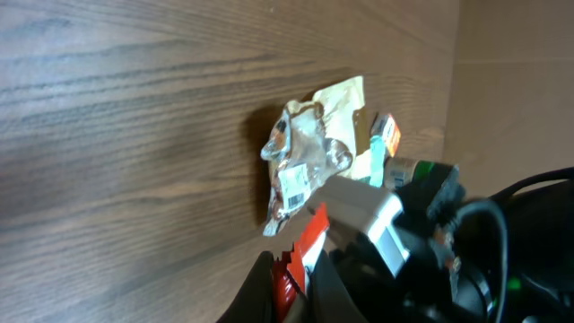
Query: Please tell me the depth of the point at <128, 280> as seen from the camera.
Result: 23.3cm
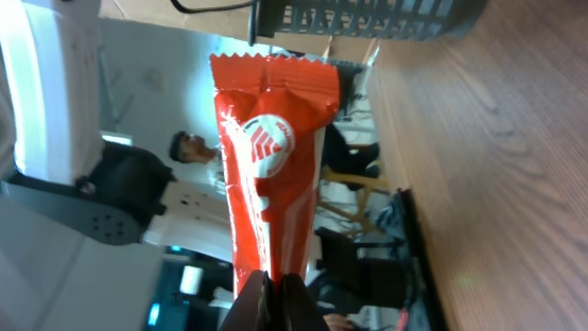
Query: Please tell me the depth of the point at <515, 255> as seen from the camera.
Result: 32.8cm
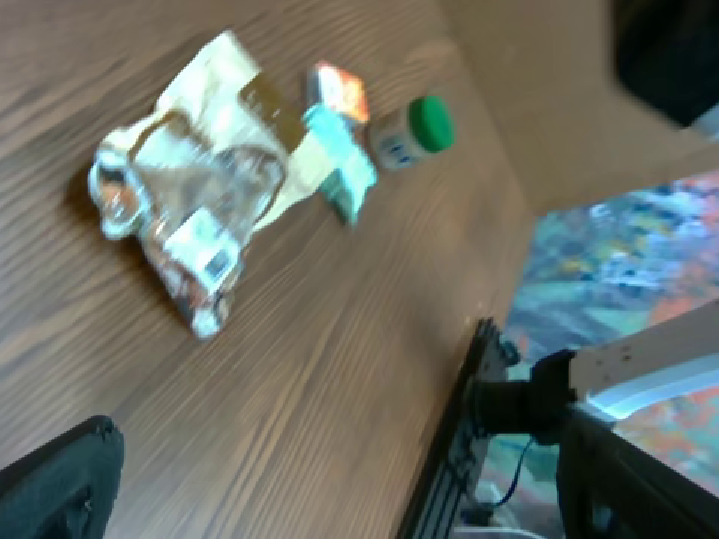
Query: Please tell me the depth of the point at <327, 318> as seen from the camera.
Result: 47.0cm
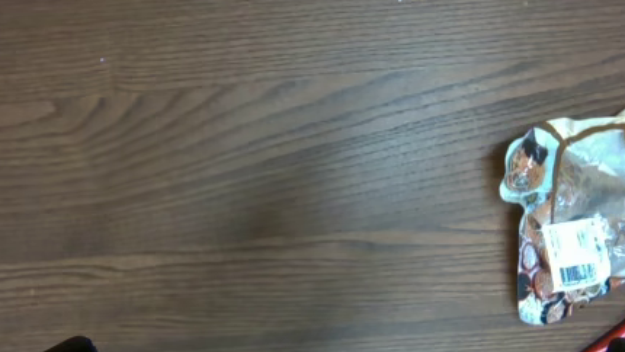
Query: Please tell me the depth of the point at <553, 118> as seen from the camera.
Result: 35.4cm
